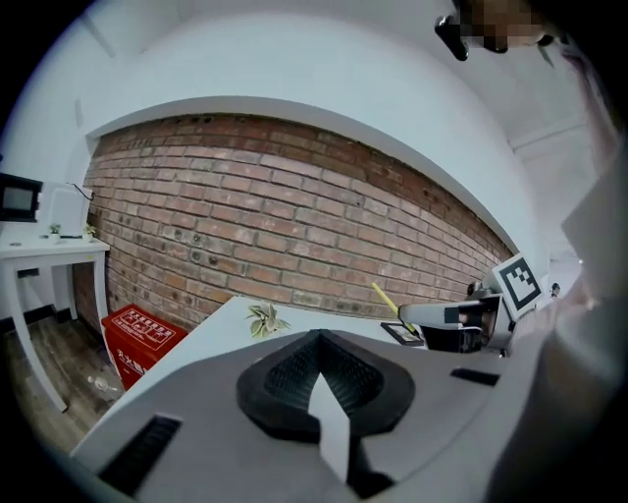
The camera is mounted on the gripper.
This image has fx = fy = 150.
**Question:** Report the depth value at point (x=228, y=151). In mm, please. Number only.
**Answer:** 462

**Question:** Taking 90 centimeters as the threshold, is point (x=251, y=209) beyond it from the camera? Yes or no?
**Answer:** No.

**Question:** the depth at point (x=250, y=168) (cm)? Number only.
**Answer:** 48.0

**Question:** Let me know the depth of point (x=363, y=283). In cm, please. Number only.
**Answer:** 55.7

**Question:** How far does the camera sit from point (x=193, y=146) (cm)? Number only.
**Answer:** 43.5

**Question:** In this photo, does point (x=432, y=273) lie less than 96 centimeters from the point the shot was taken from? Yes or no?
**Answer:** Yes.

